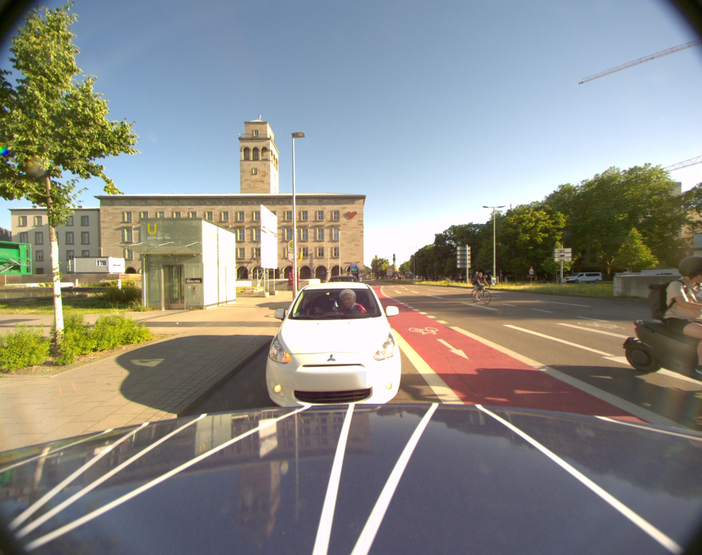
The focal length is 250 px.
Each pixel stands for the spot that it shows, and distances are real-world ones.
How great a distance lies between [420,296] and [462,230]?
66.6 m

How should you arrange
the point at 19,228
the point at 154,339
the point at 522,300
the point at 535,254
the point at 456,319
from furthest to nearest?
the point at 19,228, the point at 535,254, the point at 522,300, the point at 456,319, the point at 154,339

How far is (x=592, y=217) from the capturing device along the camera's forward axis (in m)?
56.5

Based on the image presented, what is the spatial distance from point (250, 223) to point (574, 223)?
74430mm

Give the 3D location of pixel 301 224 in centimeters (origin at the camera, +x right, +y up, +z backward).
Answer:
(-1141, 1245, -5549)

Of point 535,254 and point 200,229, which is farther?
point 535,254

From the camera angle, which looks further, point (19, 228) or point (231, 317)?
point (19, 228)

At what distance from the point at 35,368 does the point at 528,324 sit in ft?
38.3

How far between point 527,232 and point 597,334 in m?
56.6

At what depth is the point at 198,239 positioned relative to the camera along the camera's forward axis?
11298 millimetres

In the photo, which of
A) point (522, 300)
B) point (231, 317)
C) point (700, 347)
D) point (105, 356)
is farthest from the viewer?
point (522, 300)

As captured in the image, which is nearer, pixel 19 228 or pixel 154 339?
pixel 154 339

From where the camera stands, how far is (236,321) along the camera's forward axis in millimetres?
9141

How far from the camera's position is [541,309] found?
11.0m

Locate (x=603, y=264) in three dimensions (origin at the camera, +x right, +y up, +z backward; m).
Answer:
(69.69, 4.42, -68.35)

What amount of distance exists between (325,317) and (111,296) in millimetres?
15258

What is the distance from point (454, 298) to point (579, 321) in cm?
875

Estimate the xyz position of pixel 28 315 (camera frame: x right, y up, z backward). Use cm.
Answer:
(-1351, -149, -1028)

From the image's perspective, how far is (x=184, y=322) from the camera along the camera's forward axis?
345 inches

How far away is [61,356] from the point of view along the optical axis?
14.6ft

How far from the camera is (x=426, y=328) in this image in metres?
7.74

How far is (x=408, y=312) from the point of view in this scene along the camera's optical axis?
11273 millimetres

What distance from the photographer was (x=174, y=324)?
329 inches
